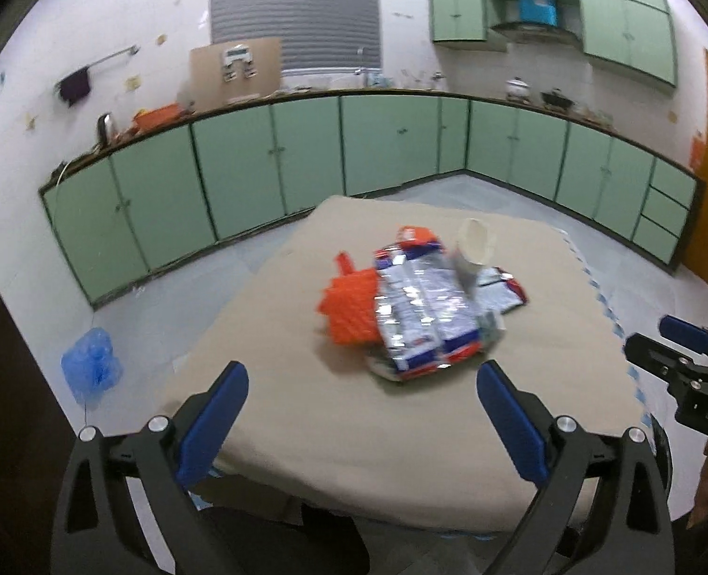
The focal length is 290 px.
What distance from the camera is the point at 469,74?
7.671 ft

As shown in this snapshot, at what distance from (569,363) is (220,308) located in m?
1.24

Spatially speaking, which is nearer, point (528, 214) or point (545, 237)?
point (545, 237)

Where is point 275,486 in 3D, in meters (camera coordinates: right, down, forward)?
(-0.079, 0.197, 0.230)

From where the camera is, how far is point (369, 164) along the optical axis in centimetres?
186.5

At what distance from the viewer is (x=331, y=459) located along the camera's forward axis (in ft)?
0.73

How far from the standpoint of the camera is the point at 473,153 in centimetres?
234.4

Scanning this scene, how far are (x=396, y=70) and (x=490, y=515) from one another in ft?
9.65

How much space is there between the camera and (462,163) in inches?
96.17

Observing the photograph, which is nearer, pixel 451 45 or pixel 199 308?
pixel 199 308

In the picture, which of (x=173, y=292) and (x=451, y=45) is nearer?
(x=173, y=292)

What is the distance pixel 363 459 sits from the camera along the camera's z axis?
0.22 metres

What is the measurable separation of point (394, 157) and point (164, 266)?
66.37 inches

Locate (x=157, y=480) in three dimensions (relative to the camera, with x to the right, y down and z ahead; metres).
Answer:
(-0.048, 0.046, 0.046)

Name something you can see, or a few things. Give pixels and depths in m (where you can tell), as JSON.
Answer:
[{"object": "pale paper cup", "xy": [477, 250], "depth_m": 0.287}, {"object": "beige-covered table", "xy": [313, 424], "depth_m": 0.250}, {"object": "blue plastic bag", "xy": [91, 362]}]

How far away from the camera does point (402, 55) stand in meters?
2.04

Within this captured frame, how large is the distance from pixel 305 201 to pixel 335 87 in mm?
904

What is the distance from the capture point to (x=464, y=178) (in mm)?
2410
